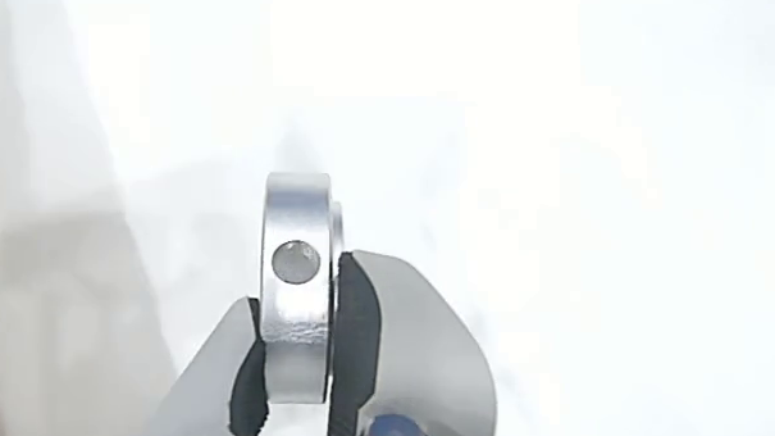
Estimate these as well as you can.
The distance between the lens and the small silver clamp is 11.0 centimeters.
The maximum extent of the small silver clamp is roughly 4.2 centimeters.
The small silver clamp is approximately 1.3 centimeters in width.
